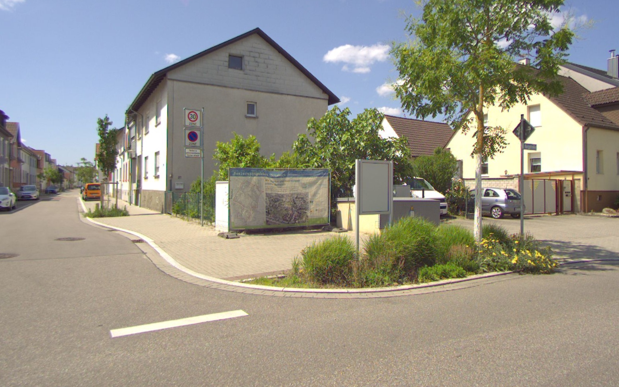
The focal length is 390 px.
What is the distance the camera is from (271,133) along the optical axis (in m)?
23.6

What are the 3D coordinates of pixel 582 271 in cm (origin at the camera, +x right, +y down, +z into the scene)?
(521, 143, 770)

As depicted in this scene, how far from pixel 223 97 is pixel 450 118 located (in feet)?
50.5

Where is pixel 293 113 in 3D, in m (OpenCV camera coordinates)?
(-1.00, -4.82, 24.34)

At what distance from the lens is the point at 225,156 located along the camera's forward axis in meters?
13.0

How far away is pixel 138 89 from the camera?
23297 mm

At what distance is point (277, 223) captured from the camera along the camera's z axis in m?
12.2

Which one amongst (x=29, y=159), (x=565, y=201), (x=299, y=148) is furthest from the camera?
(x=29, y=159)

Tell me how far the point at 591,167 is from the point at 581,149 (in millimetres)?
1689

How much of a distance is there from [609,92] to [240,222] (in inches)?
1100

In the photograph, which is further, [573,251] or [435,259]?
[573,251]

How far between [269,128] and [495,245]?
1715 cm

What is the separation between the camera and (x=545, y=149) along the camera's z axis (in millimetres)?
25156

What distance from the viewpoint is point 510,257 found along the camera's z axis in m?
7.65

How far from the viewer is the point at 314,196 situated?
1278 centimetres

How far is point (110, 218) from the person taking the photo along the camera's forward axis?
1722cm

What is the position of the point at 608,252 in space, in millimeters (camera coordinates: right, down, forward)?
(7446, 1398, 10072)

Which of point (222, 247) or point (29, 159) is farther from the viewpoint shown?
point (29, 159)

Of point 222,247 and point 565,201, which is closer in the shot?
point 222,247

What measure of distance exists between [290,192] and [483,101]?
5.98 meters

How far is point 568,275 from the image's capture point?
7.44 meters

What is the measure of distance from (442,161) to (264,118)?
10433 millimetres

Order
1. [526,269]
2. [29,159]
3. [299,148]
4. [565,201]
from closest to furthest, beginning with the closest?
[526,269] < [299,148] < [565,201] < [29,159]
